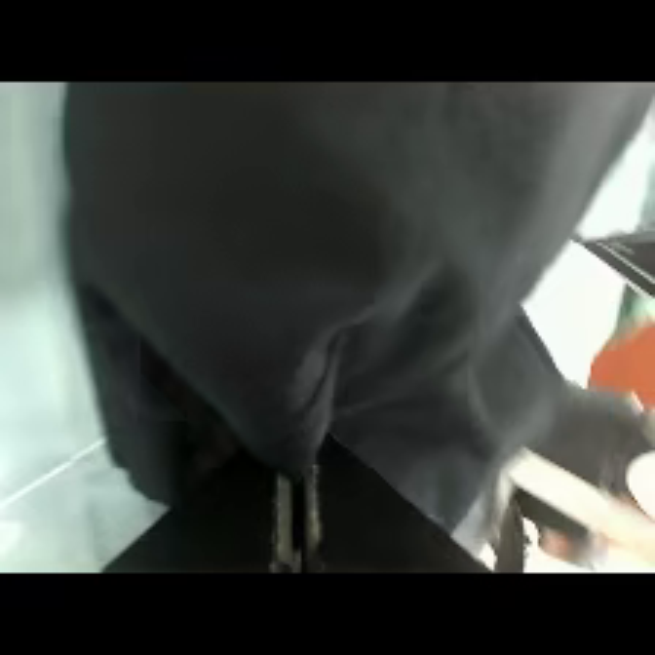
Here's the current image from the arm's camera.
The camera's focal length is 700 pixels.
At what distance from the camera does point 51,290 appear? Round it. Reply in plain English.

From the viewpoint of this photo, point 51,290 is 7 in away.

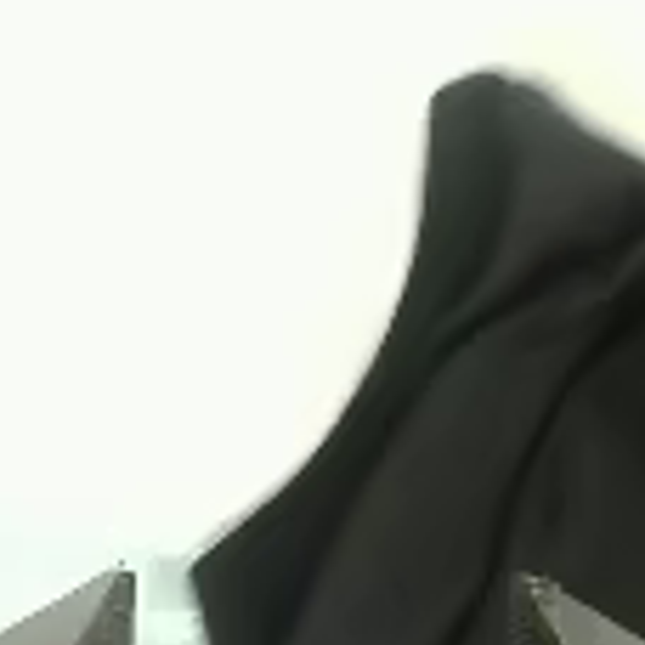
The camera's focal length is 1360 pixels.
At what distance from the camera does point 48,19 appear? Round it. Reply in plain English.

From the viewpoint of this photo, point 48,19 is 13 in away.

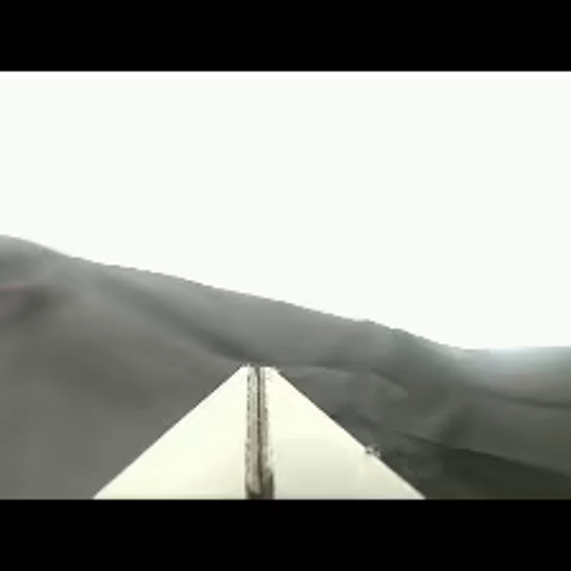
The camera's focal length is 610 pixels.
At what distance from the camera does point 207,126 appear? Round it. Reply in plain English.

From the viewpoint of this photo, point 207,126 is 15 in away.

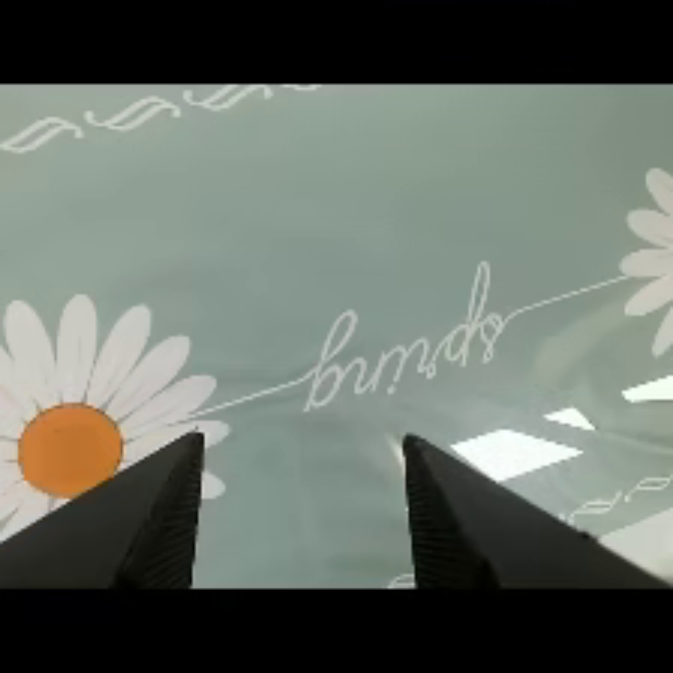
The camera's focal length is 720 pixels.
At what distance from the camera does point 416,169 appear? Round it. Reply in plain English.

From the viewpoint of this photo, point 416,169 is 11 in away.

